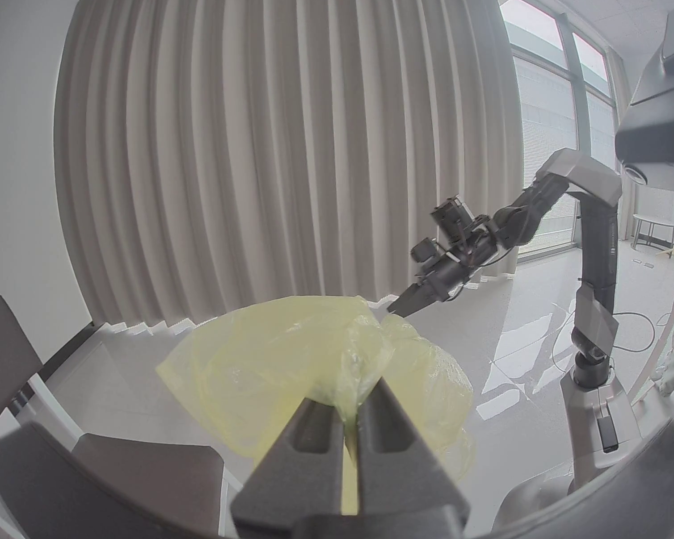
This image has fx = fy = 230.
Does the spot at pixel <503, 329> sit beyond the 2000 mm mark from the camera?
No.

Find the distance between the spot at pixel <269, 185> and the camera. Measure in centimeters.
120.5 cm.

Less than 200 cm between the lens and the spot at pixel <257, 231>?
Yes.

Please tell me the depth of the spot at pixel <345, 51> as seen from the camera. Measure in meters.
0.974 m.

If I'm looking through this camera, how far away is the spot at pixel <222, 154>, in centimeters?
110.9 cm.

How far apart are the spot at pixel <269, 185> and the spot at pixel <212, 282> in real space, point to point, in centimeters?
70.3 cm.

